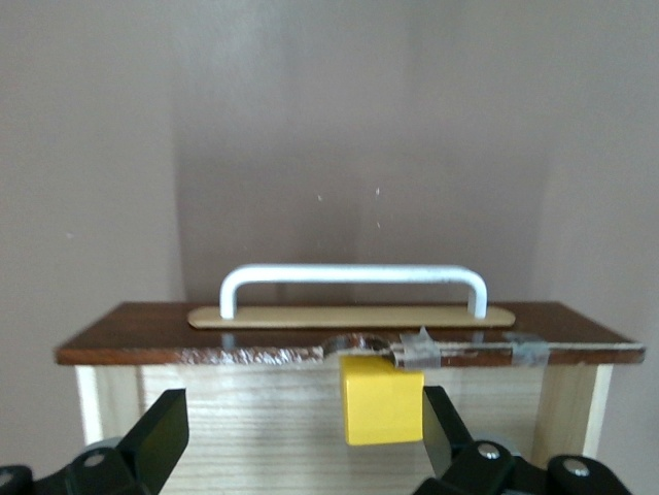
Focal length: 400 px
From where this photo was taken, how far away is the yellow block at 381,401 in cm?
24.0 centimeters.
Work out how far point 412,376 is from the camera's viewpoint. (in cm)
23.5 centimeters.
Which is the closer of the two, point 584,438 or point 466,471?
Point 466,471.
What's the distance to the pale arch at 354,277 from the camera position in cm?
24.3 centimeters.
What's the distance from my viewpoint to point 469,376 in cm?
29.1 centimeters.
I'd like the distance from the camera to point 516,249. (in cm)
39.7 centimeters.
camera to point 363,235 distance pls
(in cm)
38.4 centimeters.
